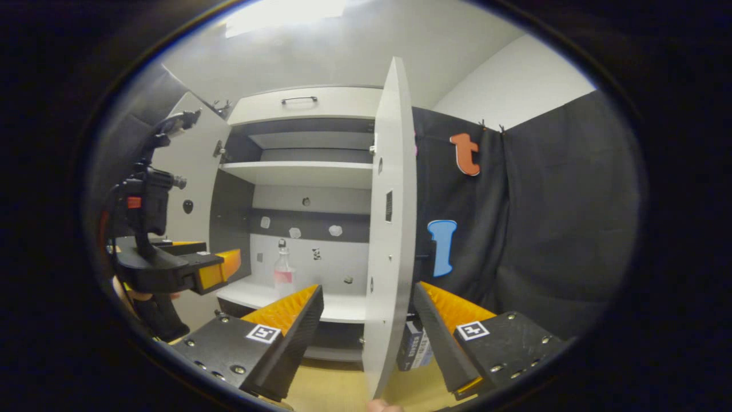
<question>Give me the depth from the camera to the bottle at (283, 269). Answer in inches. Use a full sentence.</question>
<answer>The bottle at (283, 269) appears at a camera distance of 17 in.</answer>
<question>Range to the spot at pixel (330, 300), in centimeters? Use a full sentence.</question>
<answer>From where the picture was taken, the spot at pixel (330, 300) is about 52 cm away.</answer>
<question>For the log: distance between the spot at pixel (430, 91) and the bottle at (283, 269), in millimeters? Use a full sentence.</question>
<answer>The distance of the spot at pixel (430, 91) from the bottle at (283, 269) is about 2101 mm.</answer>
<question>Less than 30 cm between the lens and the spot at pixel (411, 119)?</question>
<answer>Yes.</answer>
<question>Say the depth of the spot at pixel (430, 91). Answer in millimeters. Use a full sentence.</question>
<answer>The distance from the camera to the spot at pixel (430, 91) is 1467 mm.</answer>
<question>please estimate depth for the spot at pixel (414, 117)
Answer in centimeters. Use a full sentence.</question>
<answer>From the lens, the spot at pixel (414, 117) is about 81 cm away.</answer>
